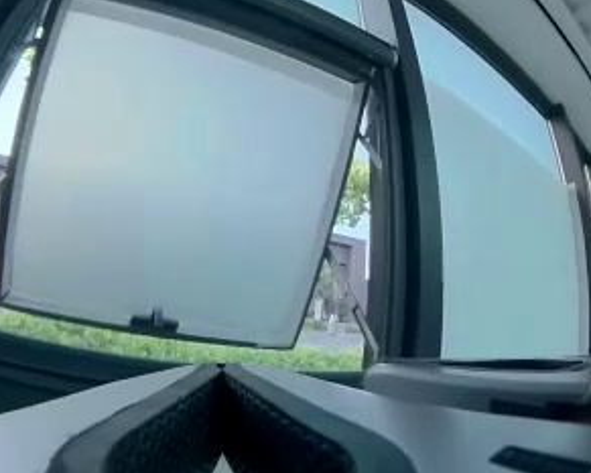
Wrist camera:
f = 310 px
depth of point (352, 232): 0.791 m
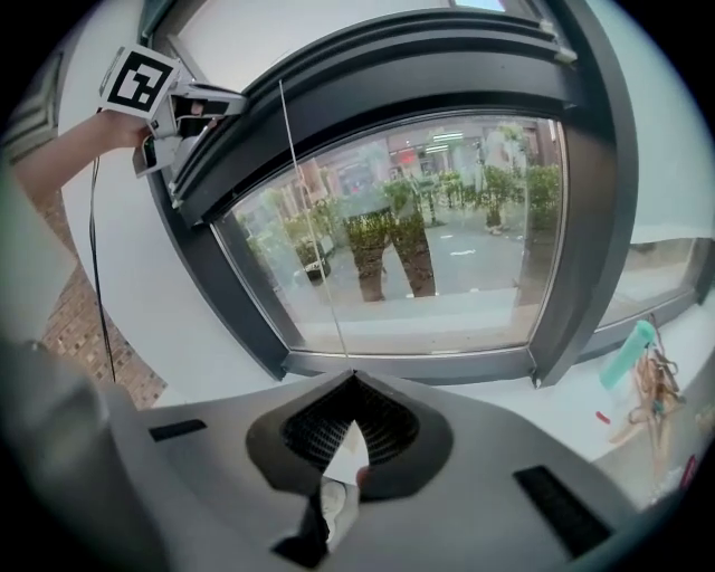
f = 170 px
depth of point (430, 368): 0.456 m
